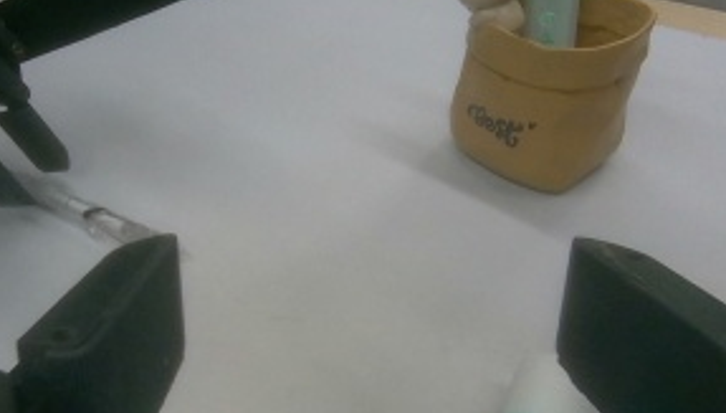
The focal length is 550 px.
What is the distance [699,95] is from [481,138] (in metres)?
0.15

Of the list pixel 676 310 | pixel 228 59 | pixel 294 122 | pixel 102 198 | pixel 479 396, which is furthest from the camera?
pixel 228 59

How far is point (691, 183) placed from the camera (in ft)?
0.93

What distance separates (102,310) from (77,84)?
1.298 ft

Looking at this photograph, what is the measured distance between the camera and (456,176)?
0.981 feet

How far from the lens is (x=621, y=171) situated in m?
0.29

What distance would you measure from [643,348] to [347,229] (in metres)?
0.20

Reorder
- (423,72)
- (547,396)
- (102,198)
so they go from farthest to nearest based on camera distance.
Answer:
(423,72)
(102,198)
(547,396)

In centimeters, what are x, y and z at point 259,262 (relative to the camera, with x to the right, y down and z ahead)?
(-4.9, 2.6, 25.8)

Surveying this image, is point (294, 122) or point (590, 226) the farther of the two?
point (294, 122)

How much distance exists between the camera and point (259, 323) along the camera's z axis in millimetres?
231

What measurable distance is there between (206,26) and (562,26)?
0.31 metres

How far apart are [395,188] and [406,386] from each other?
0.12 m

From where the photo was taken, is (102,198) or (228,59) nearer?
(102,198)

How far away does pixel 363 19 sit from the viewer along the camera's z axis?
0.46m

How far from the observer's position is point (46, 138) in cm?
29.2

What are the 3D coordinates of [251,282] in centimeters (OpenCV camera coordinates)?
(-5.1, 3.5, 24.9)

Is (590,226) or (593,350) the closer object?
(593,350)

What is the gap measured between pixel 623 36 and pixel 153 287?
0.26 m

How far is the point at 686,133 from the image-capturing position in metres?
0.32

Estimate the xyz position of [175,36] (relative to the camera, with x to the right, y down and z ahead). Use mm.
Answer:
(-158, -143, 458)

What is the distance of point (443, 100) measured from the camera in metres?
0.36

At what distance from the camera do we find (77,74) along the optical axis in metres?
0.42
